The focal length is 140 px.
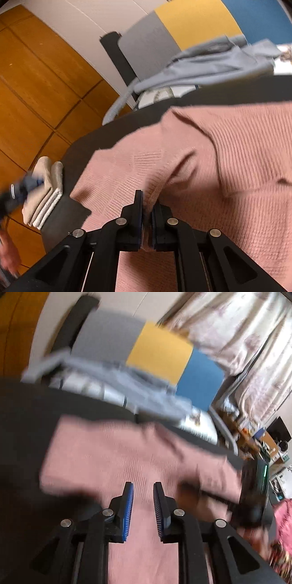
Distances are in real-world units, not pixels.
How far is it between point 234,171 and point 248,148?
3.2 centimetres

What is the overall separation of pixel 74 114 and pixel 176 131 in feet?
3.665

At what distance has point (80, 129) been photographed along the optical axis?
3.633 ft

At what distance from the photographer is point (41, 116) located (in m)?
0.836

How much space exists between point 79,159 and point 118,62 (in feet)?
2.812

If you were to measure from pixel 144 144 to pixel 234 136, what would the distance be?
154 mm

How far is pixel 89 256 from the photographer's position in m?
0.055

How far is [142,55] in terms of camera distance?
776mm

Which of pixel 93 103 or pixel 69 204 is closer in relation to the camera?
pixel 69 204

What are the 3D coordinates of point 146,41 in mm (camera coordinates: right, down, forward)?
(6, -664, 688)

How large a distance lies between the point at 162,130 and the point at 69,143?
101.1 centimetres

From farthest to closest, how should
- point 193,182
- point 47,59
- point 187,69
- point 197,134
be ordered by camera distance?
point 47,59 → point 187,69 → point 197,134 → point 193,182

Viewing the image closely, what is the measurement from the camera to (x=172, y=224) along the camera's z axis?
73 mm

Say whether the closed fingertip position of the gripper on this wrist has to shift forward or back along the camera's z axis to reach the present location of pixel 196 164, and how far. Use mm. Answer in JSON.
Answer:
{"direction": "forward", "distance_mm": 28}

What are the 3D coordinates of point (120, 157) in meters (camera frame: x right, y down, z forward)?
(-0.050, 0.021, 0.267)

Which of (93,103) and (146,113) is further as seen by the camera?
(93,103)

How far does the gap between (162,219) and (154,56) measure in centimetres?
90.5

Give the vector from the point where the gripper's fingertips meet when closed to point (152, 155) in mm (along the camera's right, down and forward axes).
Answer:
(10, -32, 89)

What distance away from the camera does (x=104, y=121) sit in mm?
702

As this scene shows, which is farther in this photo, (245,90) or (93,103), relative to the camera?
(93,103)

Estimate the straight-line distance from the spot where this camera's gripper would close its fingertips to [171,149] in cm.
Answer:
9.0

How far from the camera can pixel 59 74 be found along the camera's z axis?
0.967m

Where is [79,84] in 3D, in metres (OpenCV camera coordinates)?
(-0.626, -0.605, 1.128)

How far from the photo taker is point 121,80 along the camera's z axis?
4.317ft

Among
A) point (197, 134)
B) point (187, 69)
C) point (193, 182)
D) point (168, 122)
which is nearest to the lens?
point (193, 182)

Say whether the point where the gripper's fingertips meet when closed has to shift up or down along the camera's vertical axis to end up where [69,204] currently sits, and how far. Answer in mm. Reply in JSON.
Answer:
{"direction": "down", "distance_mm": 122}

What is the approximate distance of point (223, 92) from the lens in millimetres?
232
